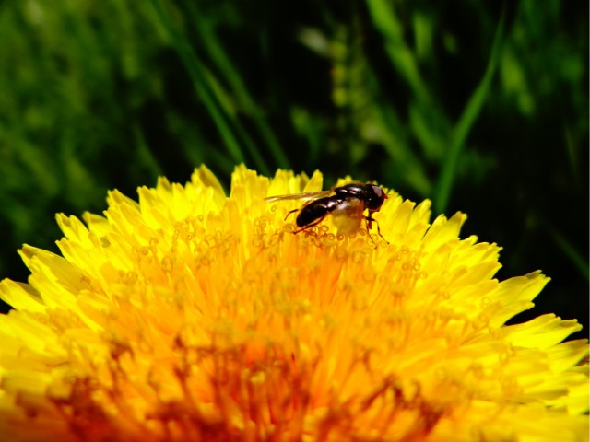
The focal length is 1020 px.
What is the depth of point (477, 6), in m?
0.180
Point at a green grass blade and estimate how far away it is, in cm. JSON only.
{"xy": [466, 124], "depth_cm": 15.3}
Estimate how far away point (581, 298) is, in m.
0.162
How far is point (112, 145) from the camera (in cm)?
18.1
